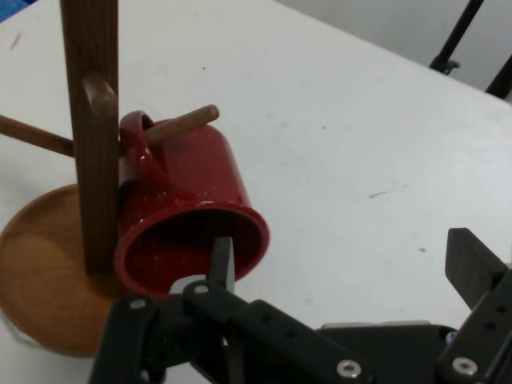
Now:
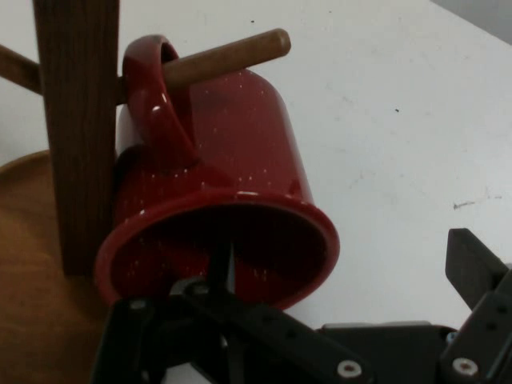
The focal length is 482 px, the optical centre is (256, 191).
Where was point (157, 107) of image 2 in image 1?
[143, 157]
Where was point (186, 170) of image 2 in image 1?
[165, 193]
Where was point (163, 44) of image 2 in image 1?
[142, 116]
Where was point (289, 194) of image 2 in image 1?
[232, 201]
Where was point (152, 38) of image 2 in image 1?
[135, 113]
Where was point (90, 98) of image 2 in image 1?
[104, 157]
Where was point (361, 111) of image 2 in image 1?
[295, 130]
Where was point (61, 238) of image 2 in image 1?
[84, 247]
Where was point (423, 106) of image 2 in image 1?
[344, 120]
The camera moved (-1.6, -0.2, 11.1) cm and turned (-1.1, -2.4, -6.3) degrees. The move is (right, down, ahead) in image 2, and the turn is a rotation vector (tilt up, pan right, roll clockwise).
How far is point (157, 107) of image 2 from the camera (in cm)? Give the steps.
Same point in image 1: (143, 157)
Lens distortion: small
Without the rotation = (143, 157) rotated by (1.1, 2.4, 6.3) degrees = (169, 137)
Disparity in y = 137 - 107 = 30 px
Pixels from centre = 137 - 191 = -54 px
Depth = (focal length * move down - pixels from centre * move ahead) / disparity = (482 * (-0.2) - (-54) * 11.1) / 30 = (-96.4 - (-599.4)) / 30 = 503 / 30 = 16.8 cm
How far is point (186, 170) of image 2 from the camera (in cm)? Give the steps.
Same point in image 1: (165, 193)
Lens distortion: small
Without the rotation = (165, 193) rotated by (1.1, 2.4, 6.3) degrees = (187, 175)
Disparity in y = 175 - 170 = 5 px, too small to triangulate
Depth: about 17.0 cm
